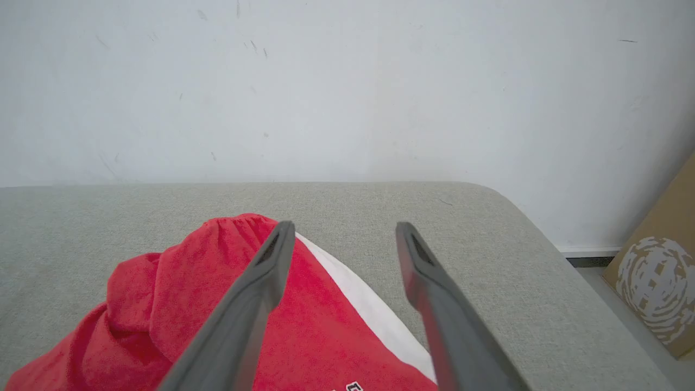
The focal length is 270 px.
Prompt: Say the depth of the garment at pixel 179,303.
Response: 7.6 inches

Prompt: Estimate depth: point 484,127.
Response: 21.7 inches

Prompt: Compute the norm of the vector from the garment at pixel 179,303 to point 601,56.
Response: 28.9 inches

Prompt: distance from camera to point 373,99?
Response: 20.6 inches

